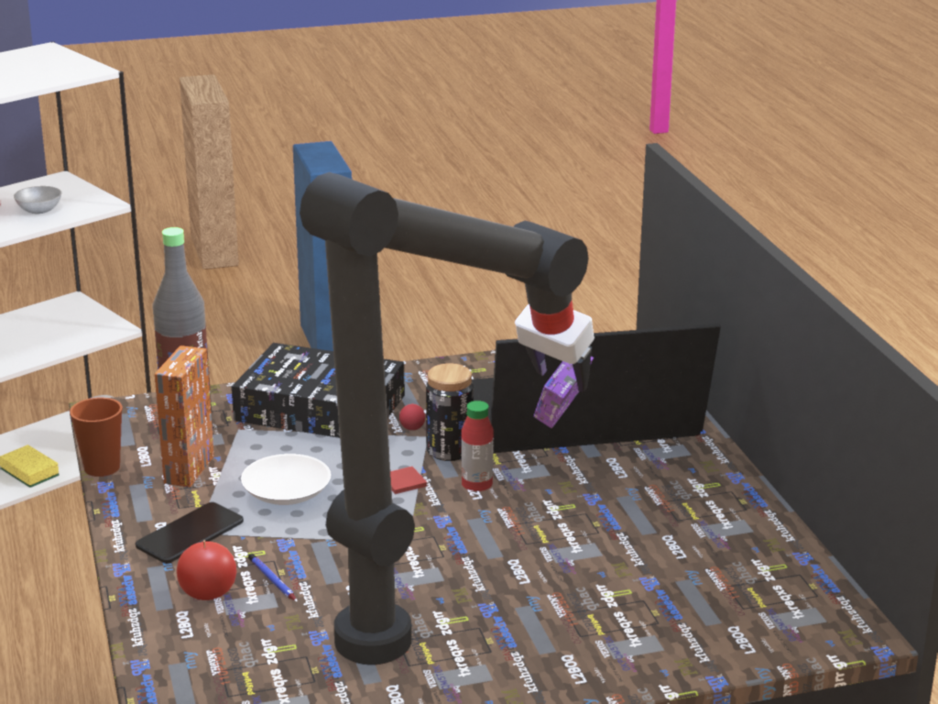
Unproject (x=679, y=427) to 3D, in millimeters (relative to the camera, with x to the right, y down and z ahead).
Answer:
(313, 113, 2560)

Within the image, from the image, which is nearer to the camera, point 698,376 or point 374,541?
point 374,541

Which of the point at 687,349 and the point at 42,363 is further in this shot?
the point at 42,363

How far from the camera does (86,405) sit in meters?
2.47

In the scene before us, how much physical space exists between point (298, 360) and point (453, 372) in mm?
305

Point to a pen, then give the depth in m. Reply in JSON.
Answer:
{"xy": [272, 577], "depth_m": 2.220}

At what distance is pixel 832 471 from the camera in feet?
7.41

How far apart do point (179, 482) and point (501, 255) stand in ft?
2.35

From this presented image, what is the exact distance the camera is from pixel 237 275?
4633 millimetres

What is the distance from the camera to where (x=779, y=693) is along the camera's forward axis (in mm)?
2056

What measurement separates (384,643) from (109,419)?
0.60 m

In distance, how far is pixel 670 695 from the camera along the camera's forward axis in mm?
2018

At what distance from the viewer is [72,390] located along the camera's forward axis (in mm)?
4032

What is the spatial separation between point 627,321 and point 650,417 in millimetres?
1860

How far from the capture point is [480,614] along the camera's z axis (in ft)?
7.09

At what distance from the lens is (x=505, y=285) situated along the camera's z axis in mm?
4581

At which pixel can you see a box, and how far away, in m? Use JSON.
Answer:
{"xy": [557, 394], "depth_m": 2.177}

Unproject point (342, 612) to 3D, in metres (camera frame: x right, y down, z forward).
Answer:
(-0.155, 0.319, 2.104)

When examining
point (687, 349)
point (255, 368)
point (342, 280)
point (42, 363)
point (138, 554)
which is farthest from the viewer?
point (42, 363)
